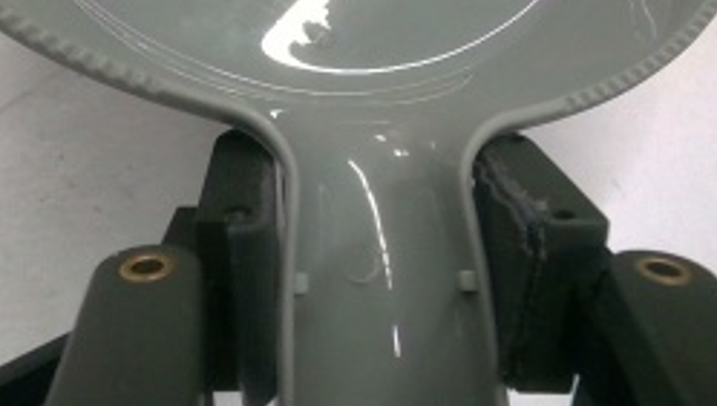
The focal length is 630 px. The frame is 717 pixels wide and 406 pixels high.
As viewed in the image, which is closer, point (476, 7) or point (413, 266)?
point (413, 266)

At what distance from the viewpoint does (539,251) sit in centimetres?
8.2

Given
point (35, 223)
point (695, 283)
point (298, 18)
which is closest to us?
point (695, 283)

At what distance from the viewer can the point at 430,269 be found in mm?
96

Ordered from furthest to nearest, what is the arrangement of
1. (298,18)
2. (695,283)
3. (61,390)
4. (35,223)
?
(35,223) > (298,18) > (695,283) > (61,390)

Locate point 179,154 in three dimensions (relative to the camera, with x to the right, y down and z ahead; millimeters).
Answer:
(-51, -14, 177)

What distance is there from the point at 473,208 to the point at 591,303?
0.023 metres

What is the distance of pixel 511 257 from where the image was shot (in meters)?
0.088

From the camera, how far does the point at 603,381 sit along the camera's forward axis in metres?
0.079

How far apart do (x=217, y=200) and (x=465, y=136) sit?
43 millimetres

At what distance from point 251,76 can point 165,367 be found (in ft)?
0.235

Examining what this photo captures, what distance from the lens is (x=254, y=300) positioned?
83 mm

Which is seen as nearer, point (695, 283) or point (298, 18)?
point (695, 283)

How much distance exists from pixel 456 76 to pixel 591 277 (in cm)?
5.7

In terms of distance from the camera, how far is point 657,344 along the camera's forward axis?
0.220ft

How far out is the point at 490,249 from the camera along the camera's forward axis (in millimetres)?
95

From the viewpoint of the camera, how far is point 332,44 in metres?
0.126

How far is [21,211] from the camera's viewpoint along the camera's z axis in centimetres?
16.0

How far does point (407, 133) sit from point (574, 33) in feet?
0.160

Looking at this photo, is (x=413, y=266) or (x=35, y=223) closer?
(x=413, y=266)

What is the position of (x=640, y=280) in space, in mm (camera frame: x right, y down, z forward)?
(35, 10, 78)

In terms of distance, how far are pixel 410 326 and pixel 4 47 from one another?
152mm

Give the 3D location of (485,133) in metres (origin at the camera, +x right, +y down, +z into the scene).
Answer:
(0.021, -0.011, 0.104)
